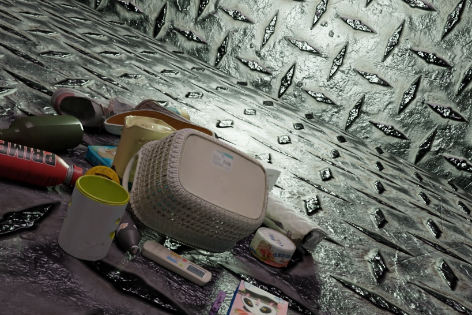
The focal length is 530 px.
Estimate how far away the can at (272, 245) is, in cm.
105.9
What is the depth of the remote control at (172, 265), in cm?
88.0
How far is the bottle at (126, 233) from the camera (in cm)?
88.2
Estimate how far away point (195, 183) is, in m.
0.87
